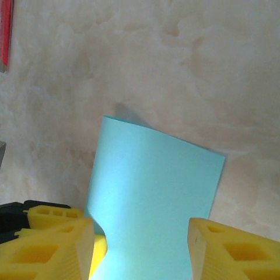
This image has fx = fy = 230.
Tell me: the sheet located at (154, 192) or the spot at pixel (221, 165), which is nearer the camera?
[A] the sheet located at (154, 192) [B] the spot at pixel (221, 165)
[B]
Compute the depth of the spot at pixel (193, 158) in camera coordinates.
[A] 85.2 centimetres [B] 46.1 centimetres [C] 13.5 centimetres [D] 24.9 centimetres
[C]
Tell me which of the spot at pixel (125, 95) and the spot at pixel (277, 199) sits nearer to the lens.
[A] the spot at pixel (125, 95) [B] the spot at pixel (277, 199)
[B]
Which is closer to the camera if you compare the spot at pixel (103, 239) and the spot at pixel (34, 52)?
[A] the spot at pixel (103, 239) [B] the spot at pixel (34, 52)
[A]
depth from camera for the spot at pixel (218, 69)
[A] 24.7 centimetres [B] 12.4 centimetres [C] 49.3 centimetres [D] 6.2 centimetres
[B]
